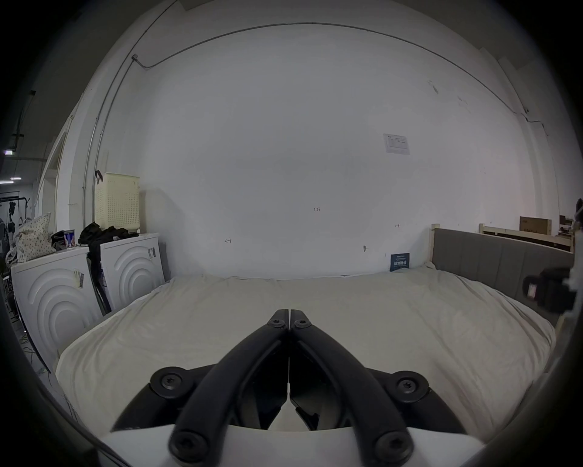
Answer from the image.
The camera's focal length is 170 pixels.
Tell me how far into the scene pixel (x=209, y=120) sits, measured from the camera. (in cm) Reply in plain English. Close to 111.6 cm.
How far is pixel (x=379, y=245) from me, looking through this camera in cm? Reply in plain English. 116.1 cm, roughly.
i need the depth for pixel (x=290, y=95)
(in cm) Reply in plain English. Approximately 106.7 cm.
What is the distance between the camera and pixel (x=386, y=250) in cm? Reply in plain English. 116.1 cm or so.
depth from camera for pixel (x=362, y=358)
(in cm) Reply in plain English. It's about 39.9 cm away.
